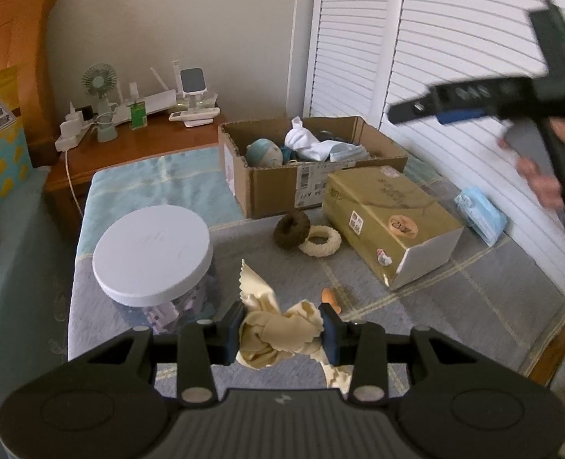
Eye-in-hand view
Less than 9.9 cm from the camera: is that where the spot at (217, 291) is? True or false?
False.
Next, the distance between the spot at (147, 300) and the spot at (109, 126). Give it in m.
0.660 m.
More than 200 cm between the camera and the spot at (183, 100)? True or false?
False.
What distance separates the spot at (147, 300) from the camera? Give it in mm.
175 mm.
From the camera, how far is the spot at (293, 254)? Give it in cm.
30.2 cm.
